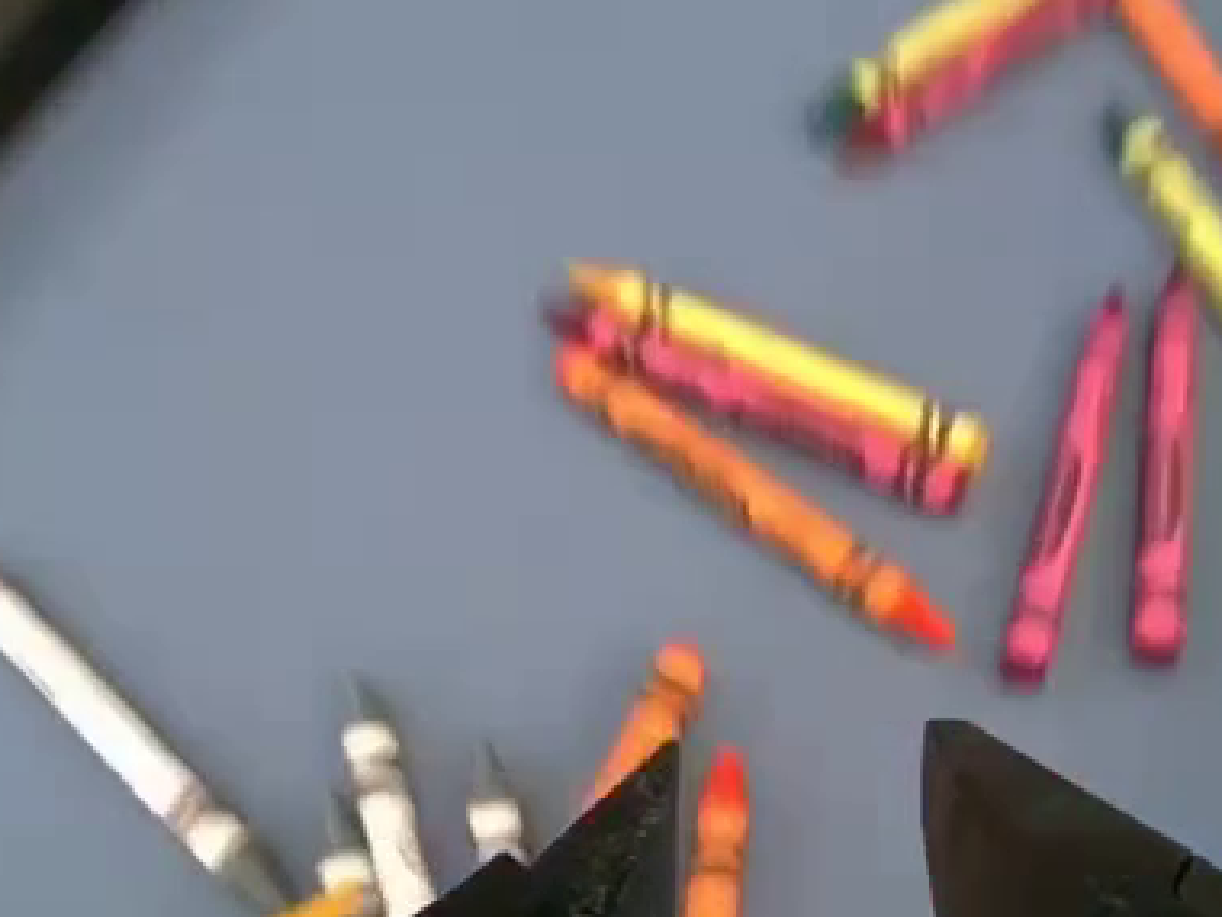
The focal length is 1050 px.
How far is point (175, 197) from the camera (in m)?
0.228
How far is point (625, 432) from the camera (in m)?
0.206
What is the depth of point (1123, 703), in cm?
19.0
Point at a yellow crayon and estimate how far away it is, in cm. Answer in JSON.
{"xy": [853, 390], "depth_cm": 20.6}
